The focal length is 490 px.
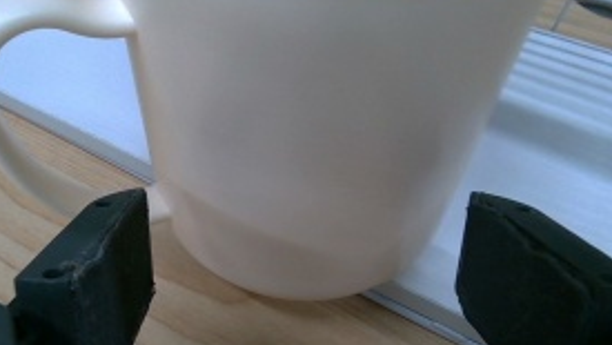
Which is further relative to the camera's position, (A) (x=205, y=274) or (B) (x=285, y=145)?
(A) (x=205, y=274)

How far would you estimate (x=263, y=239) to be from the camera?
9.6cm

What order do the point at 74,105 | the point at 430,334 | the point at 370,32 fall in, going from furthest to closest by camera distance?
the point at 74,105 → the point at 430,334 → the point at 370,32

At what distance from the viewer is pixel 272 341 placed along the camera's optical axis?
0.139m

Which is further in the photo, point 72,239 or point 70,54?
point 70,54

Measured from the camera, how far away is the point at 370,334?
0.470 ft

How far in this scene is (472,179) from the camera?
0.165 metres

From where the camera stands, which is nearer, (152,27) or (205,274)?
(152,27)

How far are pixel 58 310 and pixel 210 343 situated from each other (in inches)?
3.17

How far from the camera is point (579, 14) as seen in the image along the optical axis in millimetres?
267

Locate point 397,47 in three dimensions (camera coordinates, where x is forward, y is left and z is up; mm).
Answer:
(65, -12, 16)

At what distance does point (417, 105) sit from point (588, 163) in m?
0.127

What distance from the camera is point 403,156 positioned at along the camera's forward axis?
82 millimetres

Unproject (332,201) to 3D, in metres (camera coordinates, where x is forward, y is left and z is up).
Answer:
(0.086, -0.005, -0.005)

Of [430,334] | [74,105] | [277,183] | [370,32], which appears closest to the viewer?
[370,32]

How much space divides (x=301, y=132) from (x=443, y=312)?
8.5 centimetres

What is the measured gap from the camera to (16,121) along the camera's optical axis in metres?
0.191

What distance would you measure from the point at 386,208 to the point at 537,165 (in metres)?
0.102

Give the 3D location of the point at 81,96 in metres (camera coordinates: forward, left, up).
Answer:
(0.179, 0.085, 0.029)

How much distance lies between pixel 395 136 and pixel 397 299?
3.06 inches

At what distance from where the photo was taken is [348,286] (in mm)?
113

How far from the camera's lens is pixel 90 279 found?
66mm

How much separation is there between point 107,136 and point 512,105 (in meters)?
0.149
